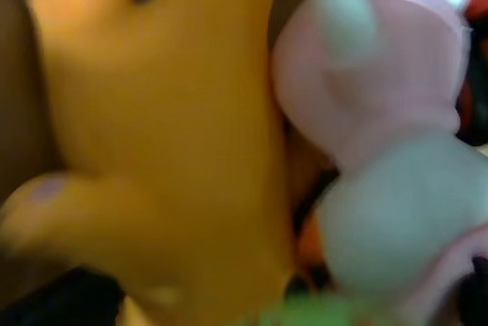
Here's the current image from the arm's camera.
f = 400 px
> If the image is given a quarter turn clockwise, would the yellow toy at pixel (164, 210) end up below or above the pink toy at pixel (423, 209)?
above
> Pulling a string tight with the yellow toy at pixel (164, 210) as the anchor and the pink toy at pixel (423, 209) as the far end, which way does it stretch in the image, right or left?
right
